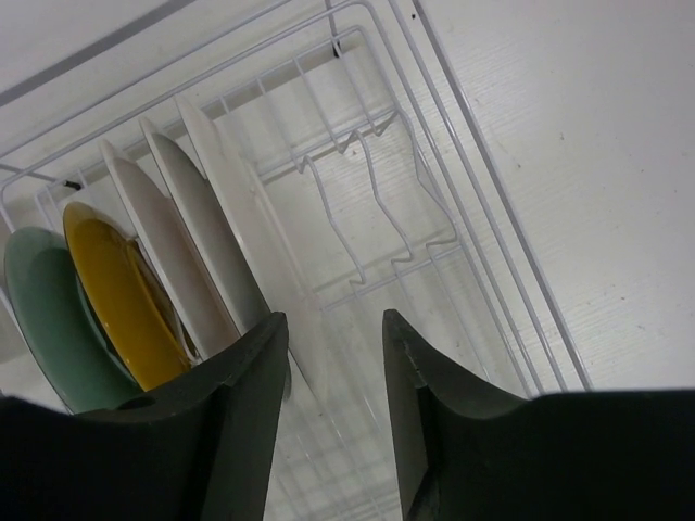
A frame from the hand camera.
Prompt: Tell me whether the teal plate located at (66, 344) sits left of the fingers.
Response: Yep

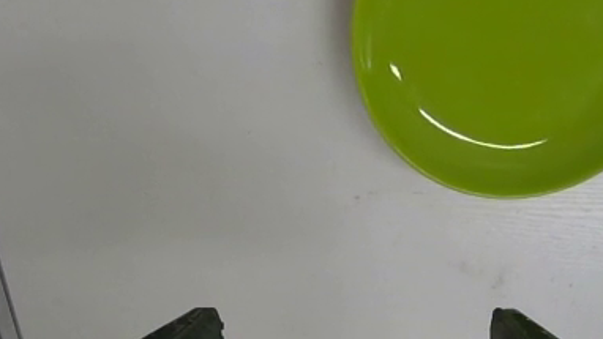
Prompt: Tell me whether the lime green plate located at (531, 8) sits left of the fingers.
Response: Nope

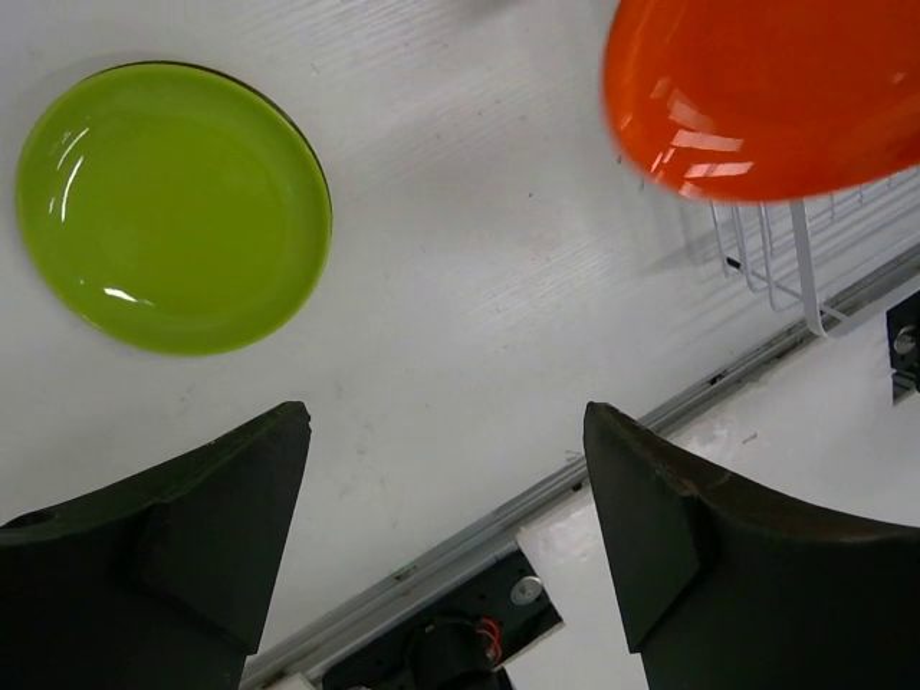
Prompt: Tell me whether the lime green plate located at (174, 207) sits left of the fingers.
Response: Yep

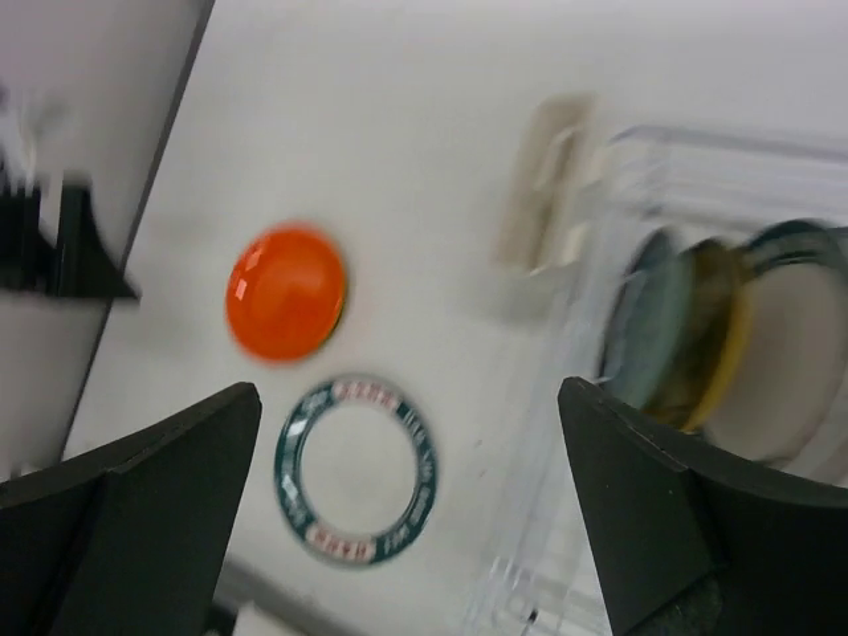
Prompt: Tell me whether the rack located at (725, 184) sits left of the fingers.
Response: Nope

